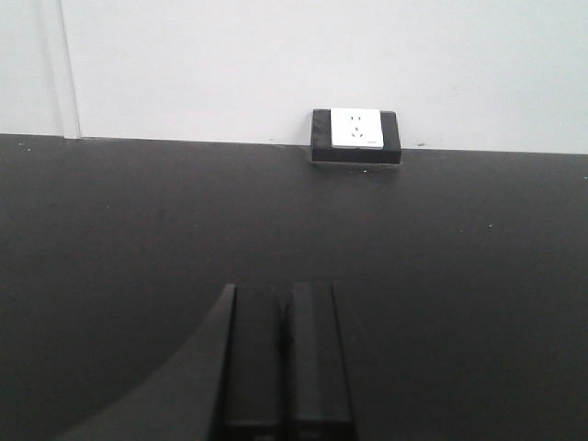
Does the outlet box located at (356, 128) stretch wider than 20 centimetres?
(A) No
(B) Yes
(A) No

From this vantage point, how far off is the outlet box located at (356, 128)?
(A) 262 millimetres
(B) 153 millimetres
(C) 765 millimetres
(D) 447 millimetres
(C) 765 millimetres

